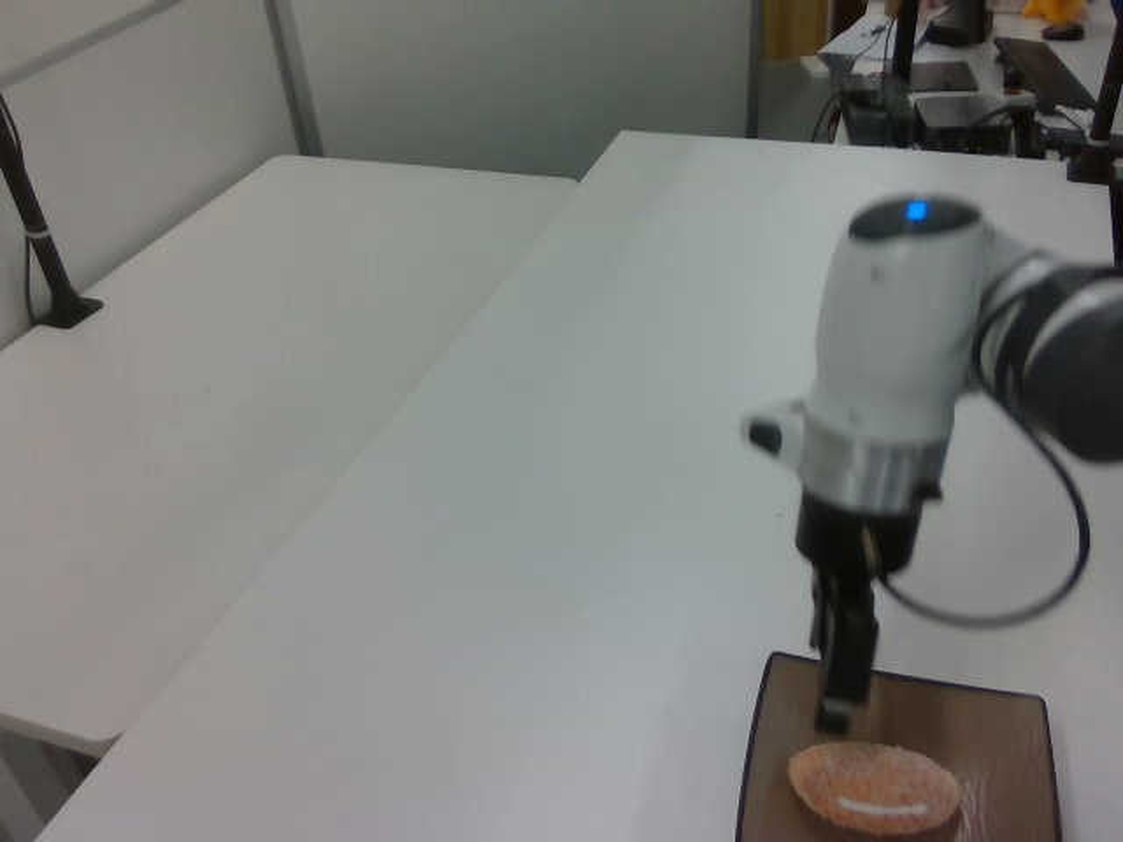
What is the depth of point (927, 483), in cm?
63.9
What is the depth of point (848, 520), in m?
0.658
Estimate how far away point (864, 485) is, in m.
0.634
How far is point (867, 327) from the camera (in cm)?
59.8
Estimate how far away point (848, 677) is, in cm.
65.8
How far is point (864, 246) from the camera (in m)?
0.594
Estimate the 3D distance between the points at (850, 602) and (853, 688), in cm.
5.6
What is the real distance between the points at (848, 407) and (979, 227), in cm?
12.3
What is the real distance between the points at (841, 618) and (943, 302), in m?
0.212
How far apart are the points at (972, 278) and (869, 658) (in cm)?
23.5
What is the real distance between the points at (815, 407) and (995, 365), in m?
0.104
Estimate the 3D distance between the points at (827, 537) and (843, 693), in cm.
9.9
